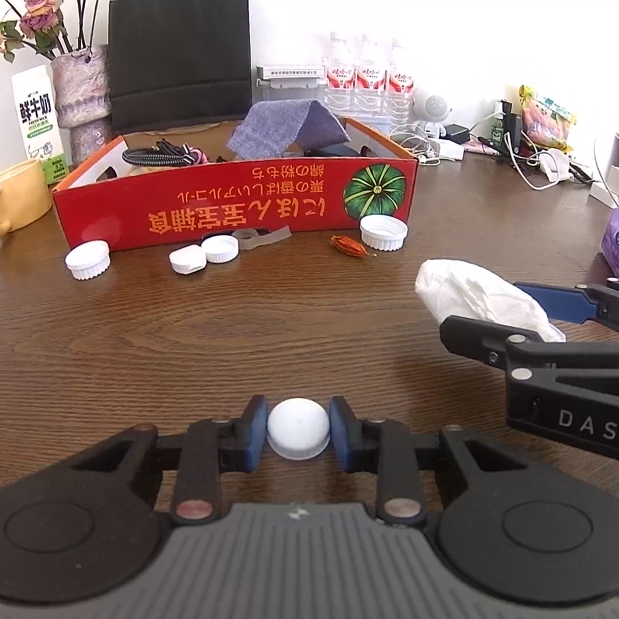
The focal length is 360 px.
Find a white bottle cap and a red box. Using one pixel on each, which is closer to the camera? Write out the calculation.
White bottle cap: pixel (186, 261), depth ≈ 25.5 cm
Red box: pixel (305, 194), depth ≈ 28.8 cm
Depths: 25.5 < 28.8
Closer: white bottle cap
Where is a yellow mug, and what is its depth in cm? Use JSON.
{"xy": [16, 196], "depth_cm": 33.5}
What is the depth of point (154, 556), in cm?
4.5
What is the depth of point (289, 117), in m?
0.291
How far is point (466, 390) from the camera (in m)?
0.182
